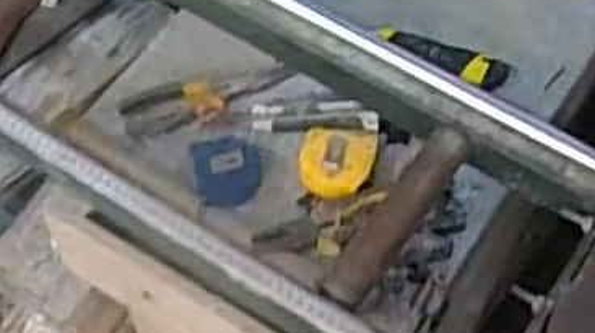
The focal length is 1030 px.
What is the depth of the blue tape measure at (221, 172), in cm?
97.8
